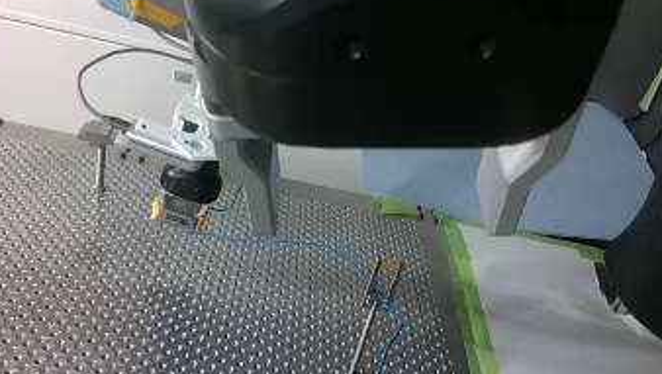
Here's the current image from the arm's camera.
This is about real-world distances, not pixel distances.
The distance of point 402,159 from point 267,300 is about 53.6 centimeters.
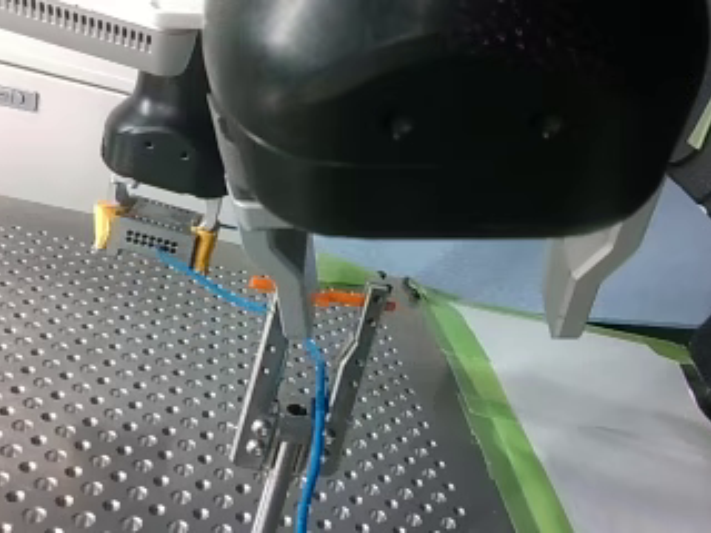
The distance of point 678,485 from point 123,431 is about 38.8 centimeters.
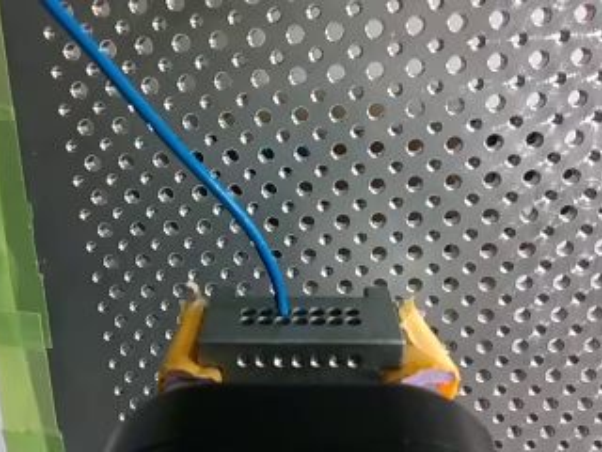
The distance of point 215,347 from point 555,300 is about 26.9 centimeters.
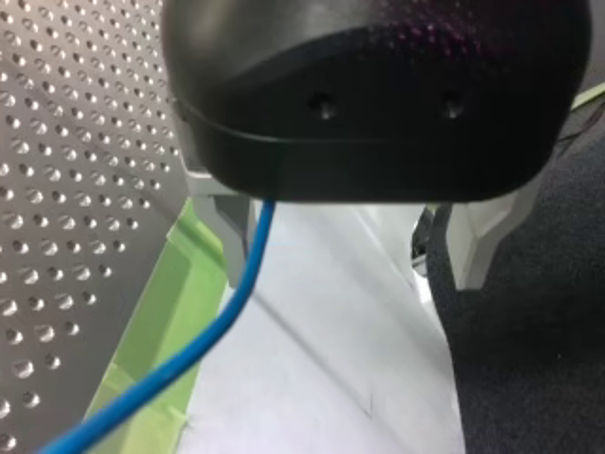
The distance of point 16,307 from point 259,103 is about 22.1 centimeters.
